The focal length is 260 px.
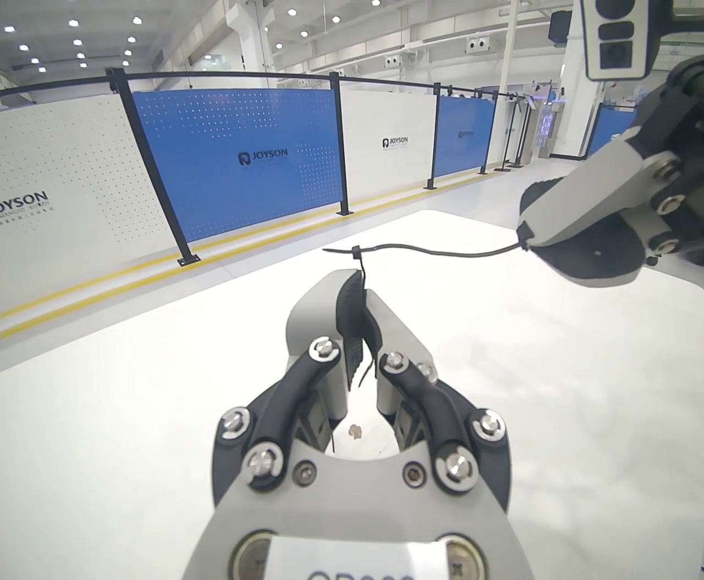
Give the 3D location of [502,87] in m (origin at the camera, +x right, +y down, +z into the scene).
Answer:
(2.287, -3.186, 3.917)

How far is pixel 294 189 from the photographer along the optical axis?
208.8cm

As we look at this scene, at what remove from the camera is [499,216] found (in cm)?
226.0

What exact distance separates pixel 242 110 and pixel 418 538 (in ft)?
7.082

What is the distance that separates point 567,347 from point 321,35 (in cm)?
615.0

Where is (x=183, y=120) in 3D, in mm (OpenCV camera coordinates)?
(-1019, -1004, 1478)

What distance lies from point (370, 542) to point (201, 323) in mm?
397

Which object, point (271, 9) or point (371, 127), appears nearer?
point (371, 127)

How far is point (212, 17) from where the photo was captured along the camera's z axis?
10.684 ft

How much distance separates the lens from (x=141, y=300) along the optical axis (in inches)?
56.38

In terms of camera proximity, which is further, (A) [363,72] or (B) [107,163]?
(A) [363,72]

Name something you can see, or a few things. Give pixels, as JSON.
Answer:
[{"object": "zip tie", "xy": [440, 253]}]

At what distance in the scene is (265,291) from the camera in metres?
0.437

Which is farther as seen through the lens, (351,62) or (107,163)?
(351,62)

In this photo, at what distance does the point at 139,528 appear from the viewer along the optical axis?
0.174 metres

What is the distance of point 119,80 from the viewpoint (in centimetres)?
122.4

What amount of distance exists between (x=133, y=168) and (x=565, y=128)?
5194 millimetres

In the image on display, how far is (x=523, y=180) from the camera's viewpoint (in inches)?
125.33
